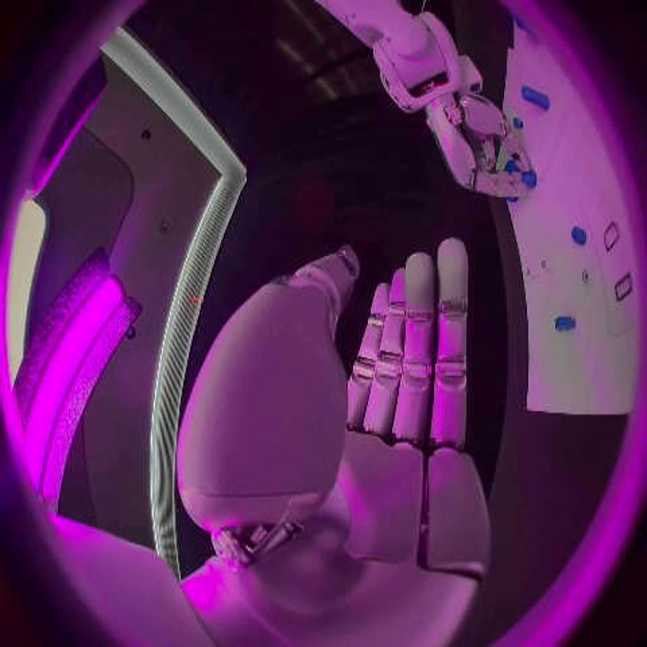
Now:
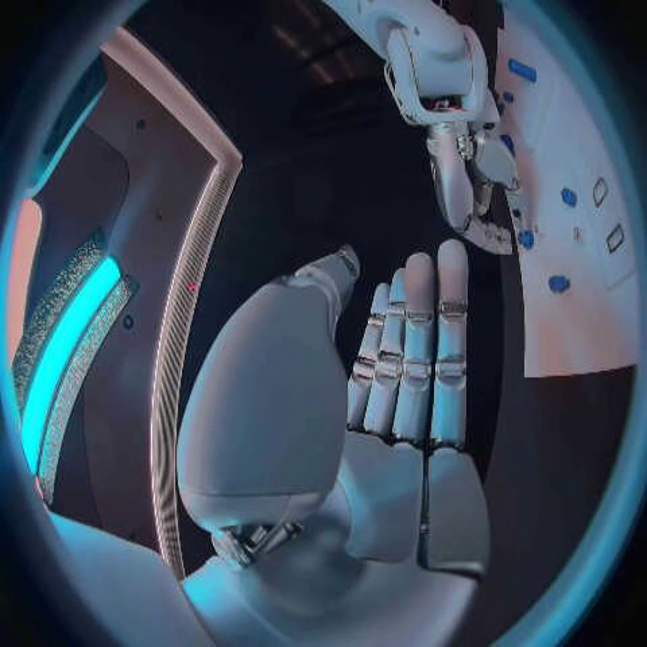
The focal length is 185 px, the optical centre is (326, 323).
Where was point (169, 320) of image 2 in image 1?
[171, 332]
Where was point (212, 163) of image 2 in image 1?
[216, 176]
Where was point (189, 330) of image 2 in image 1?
[191, 343]
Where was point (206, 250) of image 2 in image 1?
[210, 263]
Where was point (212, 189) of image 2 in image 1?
[216, 202]
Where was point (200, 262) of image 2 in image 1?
[203, 275]
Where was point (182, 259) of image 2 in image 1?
[185, 271]
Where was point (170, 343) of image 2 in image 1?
[172, 355]
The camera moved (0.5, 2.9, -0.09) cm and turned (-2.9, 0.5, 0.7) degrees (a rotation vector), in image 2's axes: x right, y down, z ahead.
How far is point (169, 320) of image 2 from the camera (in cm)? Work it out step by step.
Match in image 1: (171, 332)
Lens distortion: too large to triangulate
Estimated depth ≈ 104.5 cm
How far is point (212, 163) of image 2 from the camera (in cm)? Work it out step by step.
Match in image 1: (216, 176)
Lens distortion: too large to triangulate
Estimated depth ≈ 117.0 cm
